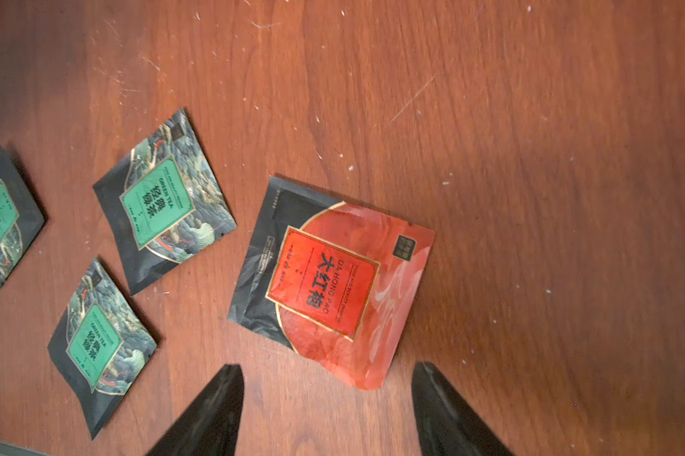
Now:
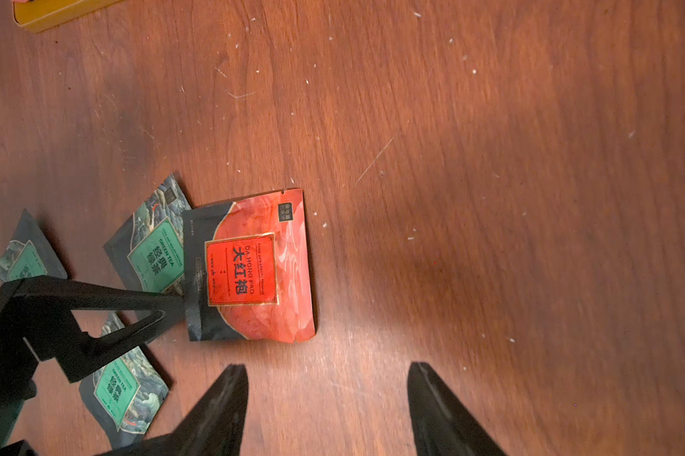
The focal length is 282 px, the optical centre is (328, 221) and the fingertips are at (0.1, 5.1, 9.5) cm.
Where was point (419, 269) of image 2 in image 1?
[453, 216]
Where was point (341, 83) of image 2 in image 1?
[381, 16]
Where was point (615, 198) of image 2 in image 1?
[668, 143]
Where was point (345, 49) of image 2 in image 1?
out of view
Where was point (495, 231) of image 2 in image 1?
[538, 177]
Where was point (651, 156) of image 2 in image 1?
out of view
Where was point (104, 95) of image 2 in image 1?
[103, 21]
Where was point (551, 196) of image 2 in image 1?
[601, 140]
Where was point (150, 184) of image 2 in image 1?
[152, 120]
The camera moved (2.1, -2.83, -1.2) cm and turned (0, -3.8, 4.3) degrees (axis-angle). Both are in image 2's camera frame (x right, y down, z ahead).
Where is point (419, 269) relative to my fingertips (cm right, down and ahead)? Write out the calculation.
In image 1: (453, 216)
Lens distortion: small
Corrected for the turn = (453, 216) rotated by (0, 3.8, -4.3) degrees = (475, 205)
Parallax in y = 205 − 269 = -64 px
Pixels from centre = 205 − 221 = -16 px
Depth = (focal length × move down − pixels from centre × move ahead) / parallax = (282 × (-2.83) − (-16) × (-1.2)) / (-64) = (-798.06 − 19.2) / (-64) = -817.26 / (-64) = 12.8 cm
Right of the camera ≈ 4.1 cm
Down from the camera ≈ 2.0 cm
Offset = (right, down, depth) − fingertips = (4.1, 2.0, 12.8) − (0.1, 5.1, 9.5) = (4.0, -3.1, 3.3) cm
Would the fingertips close on that exact spot? no
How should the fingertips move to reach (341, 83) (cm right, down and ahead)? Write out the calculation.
In image 1: (381, 16)
Lens distortion: small
Corrected for the turn = (381, 16) rotated by (0, 3.8, -4.3) degrees = (385, 9)
Parallax in y = 9 − 83 = -74 px
Pixels from centre = 9 − 221 = -212 px
Depth = (focal length × move down − pixels from centre × move ahead) / parallax = (282 × (-2.83) − (-212) × (-1.2)) / (-74) = (-798.06 − 254.4) / (-74) = -1052.46 / (-74) = 14.2 cm
Right of the camera ≈ 0.6 cm
Down from the camera ≈ -6.5 cm
Offset = (right, down, depth) − fingertips = (0.6, -6.5, 14.2) − (0.1, 5.1, 9.5) = (0.5, -11.6, 4.7) cm
Would the fingertips close on that exact spot? no
